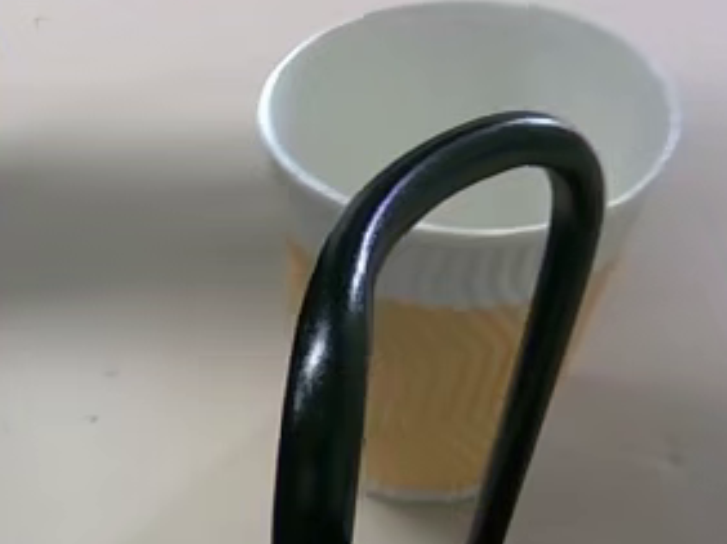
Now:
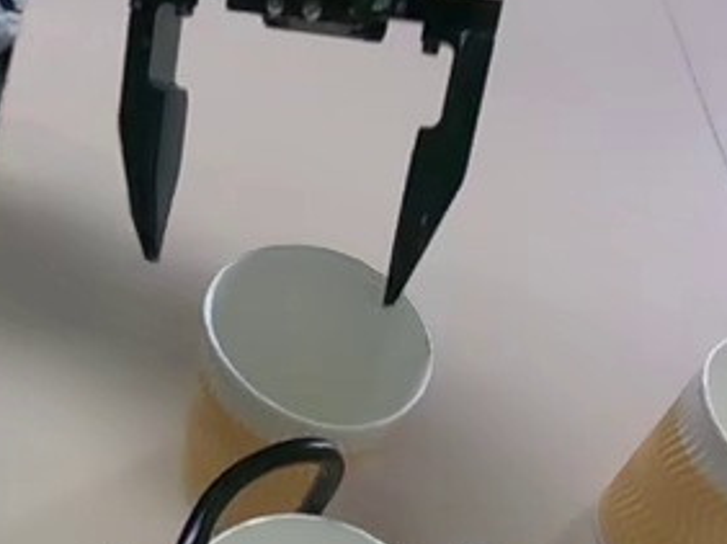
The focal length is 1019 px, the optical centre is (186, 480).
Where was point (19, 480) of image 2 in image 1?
[83, 504]
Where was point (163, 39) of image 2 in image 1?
out of view
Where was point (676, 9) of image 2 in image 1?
out of view
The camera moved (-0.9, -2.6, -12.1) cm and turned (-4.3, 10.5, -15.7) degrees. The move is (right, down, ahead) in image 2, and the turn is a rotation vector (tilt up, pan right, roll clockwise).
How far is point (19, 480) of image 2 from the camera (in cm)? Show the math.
In image 1: (83, 504)
Lens distortion: small
With the camera's turn undone = (83, 504) rotated by (4.3, -10.5, 15.7) degrees = (-102, 372)
Shift in x = -102 − 19 = -121 px
Pixels from centre = -102 − 186 = -288 px
Depth = (focal length × move right − pixels from centre × move ahead) ÷ shift = (1019 × (-0.9) − (-288) × (-12.1)) ÷ (-121) = (-917.1 − 3484.8) ÷ (-121) = -4401.9 ÷ (-121) = 36.4 cm
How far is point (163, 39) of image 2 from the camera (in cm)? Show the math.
In image 1: out of view, so can't triangulate
Depth ≈ 29.4 cm
